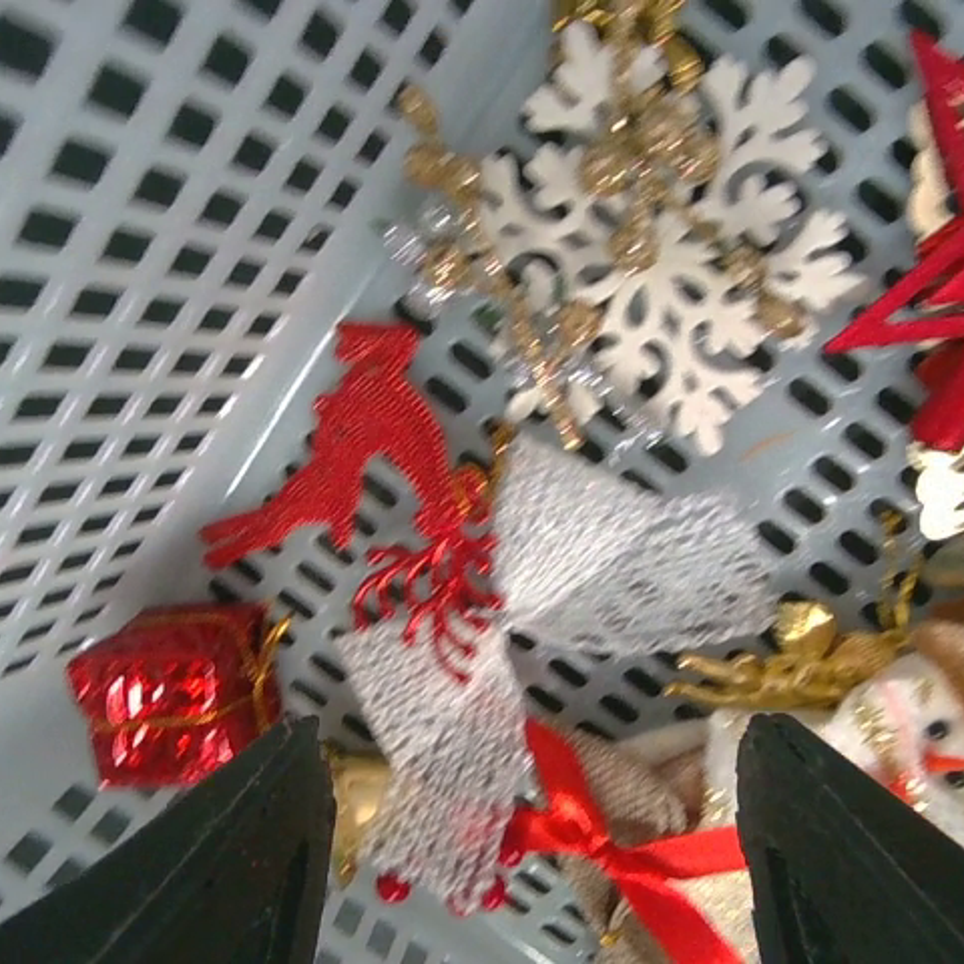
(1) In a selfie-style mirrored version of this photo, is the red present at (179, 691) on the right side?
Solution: Yes
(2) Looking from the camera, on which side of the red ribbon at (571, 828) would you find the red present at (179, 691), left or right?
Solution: Left
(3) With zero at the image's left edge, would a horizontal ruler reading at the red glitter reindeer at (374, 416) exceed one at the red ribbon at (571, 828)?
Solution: No
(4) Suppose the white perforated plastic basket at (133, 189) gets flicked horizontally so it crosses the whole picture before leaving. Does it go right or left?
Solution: Right
